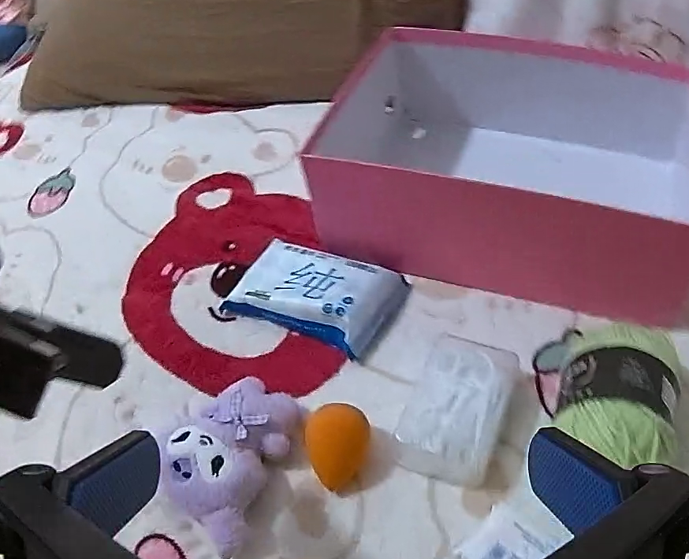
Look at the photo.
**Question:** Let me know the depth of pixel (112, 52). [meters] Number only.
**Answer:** 0.691

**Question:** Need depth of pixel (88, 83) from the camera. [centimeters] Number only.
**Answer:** 71.4

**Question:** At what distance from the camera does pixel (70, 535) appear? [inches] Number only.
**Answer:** 2.6

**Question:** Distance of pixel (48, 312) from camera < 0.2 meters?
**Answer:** Nope

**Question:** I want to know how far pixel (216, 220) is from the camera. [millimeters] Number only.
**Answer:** 532

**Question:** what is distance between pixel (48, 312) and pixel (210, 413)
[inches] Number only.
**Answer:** 8.6

